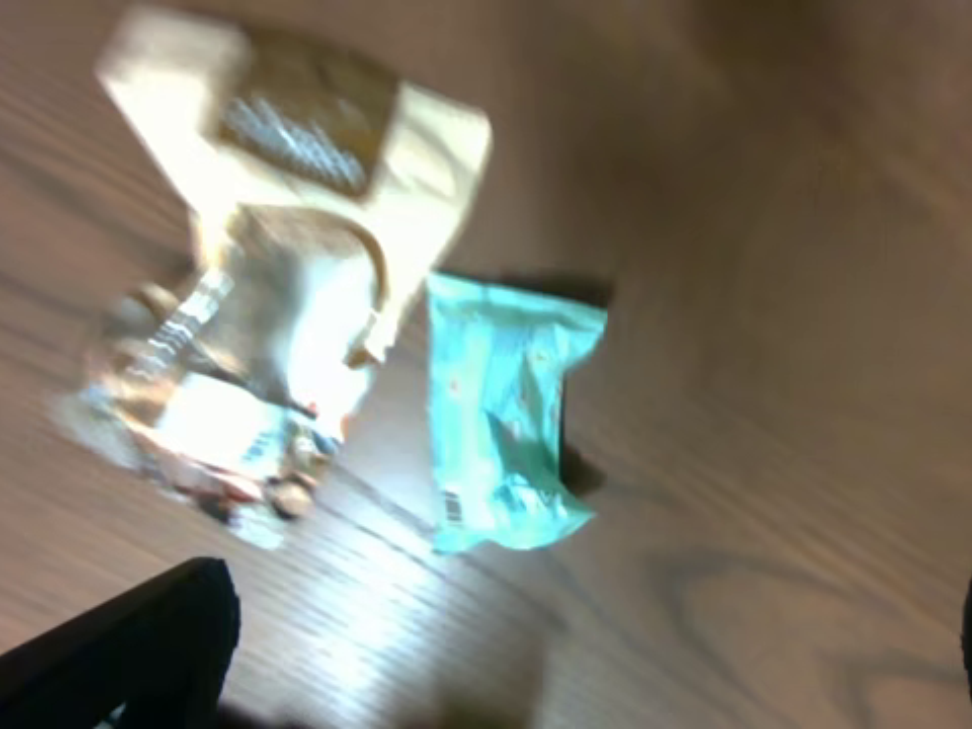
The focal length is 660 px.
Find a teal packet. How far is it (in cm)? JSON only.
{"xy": [513, 335], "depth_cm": 28.3}
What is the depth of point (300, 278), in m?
0.297
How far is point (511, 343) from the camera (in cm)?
28.1
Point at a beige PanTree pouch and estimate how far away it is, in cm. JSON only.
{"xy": [320, 160], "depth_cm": 27.5}
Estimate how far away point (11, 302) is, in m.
0.314
